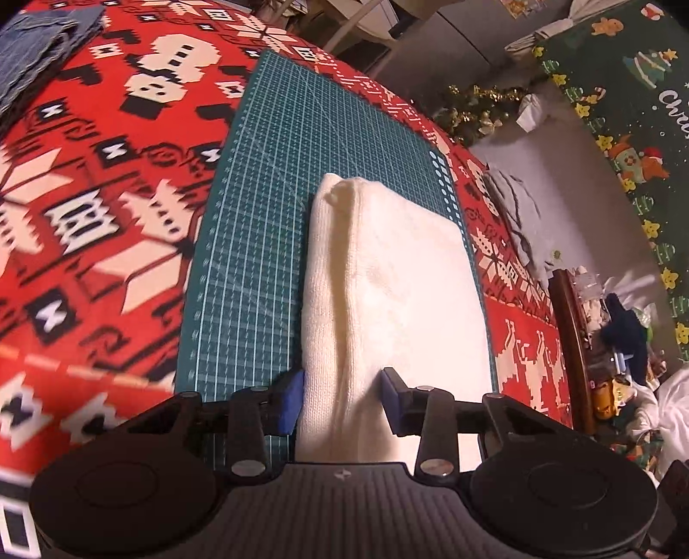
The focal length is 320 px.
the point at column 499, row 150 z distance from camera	1362 mm.
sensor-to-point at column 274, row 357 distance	169 mm.
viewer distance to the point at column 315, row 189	235 mm.
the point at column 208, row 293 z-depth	157 mm.
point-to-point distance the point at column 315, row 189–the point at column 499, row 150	1544 mm.
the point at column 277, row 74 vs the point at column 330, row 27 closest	The point at column 277, row 74.
